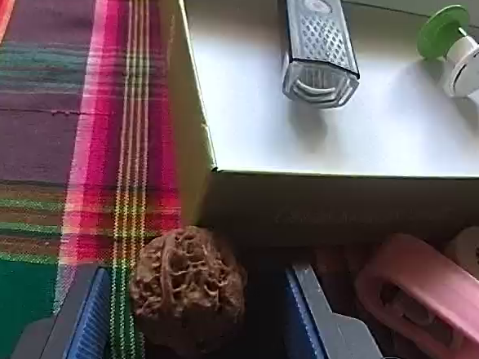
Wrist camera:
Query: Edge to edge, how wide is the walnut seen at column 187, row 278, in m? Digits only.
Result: 0.027
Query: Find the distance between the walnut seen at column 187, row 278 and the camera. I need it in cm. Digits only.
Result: 10.8
